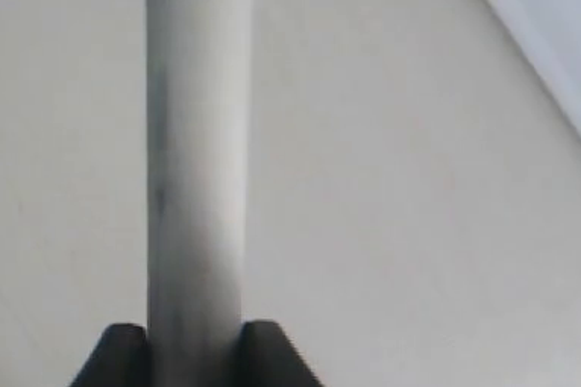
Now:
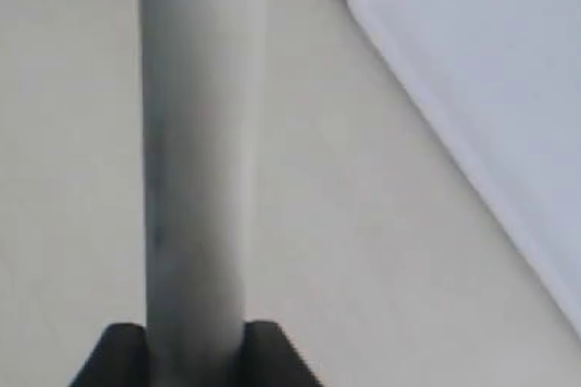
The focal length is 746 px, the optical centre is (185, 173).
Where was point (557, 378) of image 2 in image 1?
out of view
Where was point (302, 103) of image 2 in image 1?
[367, 33]
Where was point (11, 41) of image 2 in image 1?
out of view
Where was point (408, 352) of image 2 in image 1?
[492, 309]
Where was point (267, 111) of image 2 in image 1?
[326, 44]
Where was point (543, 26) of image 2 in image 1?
out of view
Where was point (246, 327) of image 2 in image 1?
on the gripper
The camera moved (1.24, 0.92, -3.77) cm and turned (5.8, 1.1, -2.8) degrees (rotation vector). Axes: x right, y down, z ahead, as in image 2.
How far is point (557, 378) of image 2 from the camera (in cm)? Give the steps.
Same point in image 1: out of view, so can't triangulate
Depth ≈ 30.6 cm
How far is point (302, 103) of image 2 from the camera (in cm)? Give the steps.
Same point in image 1: (367, 33)
Lens distortion: small
Without the rotation = (367, 33) rotated by (-5.8, -1.1, 2.8) degrees = (354, 119)
Shift in x = 354 - 302 = 52 px
Pixels from centre = 354 - 185 = 169 px
Depth = (focal length · move right - pixels from centre · move ahead) / shift = (746 · 1.24 - 169 · (-3.77)) / 52 = (925.04 - (-637.13)) / 52 = 1562.17 / 52 = 30.0 cm
